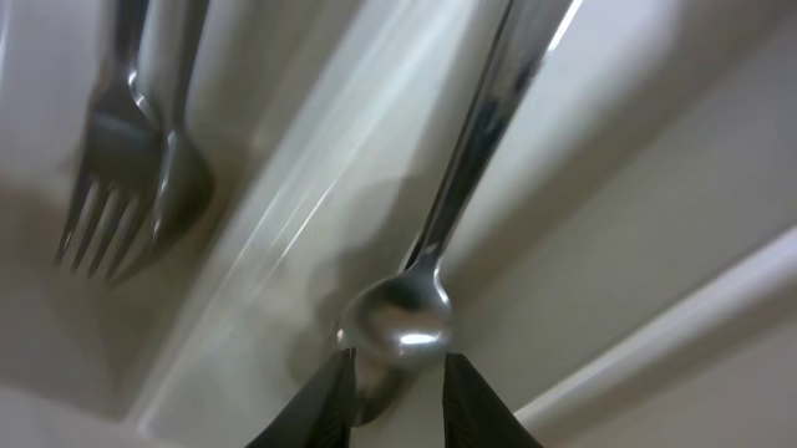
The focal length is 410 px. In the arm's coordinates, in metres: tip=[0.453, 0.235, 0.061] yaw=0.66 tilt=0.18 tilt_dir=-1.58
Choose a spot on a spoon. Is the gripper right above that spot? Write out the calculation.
Spoon: pixel (396, 316)
Going straight down, the gripper lands at: (414, 228)
Gap right in the image ≈ -0.005 m
Gap up in the image ≈ -0.026 m
Image right, in the arm's axes = (cos(yaw), sin(yaw)) = (cos(0.66), sin(0.66)) = (0.790, 0.613)
Image up, in the arm's axes = (-sin(yaw), cos(yaw)) = (-0.613, 0.790)
Move = gap right × image right + gap up × image up = -0.005 × (0.790, 0.613) + (-0.026) × (-0.613, 0.790) = (0.012, -0.024) m
Goal = tip + move = (0.453, 0.235) + (0.012, -0.024) = (0.465, 0.211) m
Distance to move = √(0.012² + (-0.024)²) = 0.027 m
Lined up (within 0.02 m)? 0.027 ≥ 0.02, so no
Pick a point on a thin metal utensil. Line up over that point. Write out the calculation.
Thin metal utensil: pixel (120, 163)
Going straight down, the gripper lands at: (414, 228)
Gap right in the image ≈ -0.098 m
Gap up in the image ≈ 0.025 m
Image right, in the arm's axes = (cos(yaw), sin(yaw)) = (cos(0.66), sin(0.66)) = (0.790, 0.613)
Image up, in the arm's axes = (-sin(yaw), cos(yaw)) = (-0.613, 0.790)
Move = gap right × image right + gap up × image up = -0.098 × (0.790, 0.613) + 0.025 × (-0.613, 0.790) = (-0.093, -0.040) m
Goal = tip + move = (0.453, 0.235) + (-0.093, -0.040) = (0.360, 0.195) m
Distance to move = √((-0.093)² + (-0.040)²) = 0.101 m
Lined up already (within 0.02 m)? 0.101 ≥ 0.02, so no
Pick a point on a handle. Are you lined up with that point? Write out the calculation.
Handle: pixel (536, 20)
Going straight down, the gripper lands at: (414, 228)
Gap right in the image ≈ 0.031 m
Gap up in the image ≈ 0.067 m
Image right, in the arm's axes = (cos(yaw), sin(yaw)) = (cos(0.66), sin(0.66)) = (0.790, 0.613)
Image up, in the arm's axes = (-sin(yaw), cos(yaw)) = (-0.613, 0.790)
Move = gap right × image right + gap up × image up = 0.031 × (0.790, 0.613) + 0.067 × (-0.613, 0.790) = (-0.017, 0.072) m
Goal = tip + move = (0.453, 0.235) + (-0.017, 0.072) = (0.436, 0.307) m
Distance to move = √((-0.017)² + 0.072²) = 0.074 m
Lined up (within 0.02 m)? 0.074 ≥ 0.02, so no
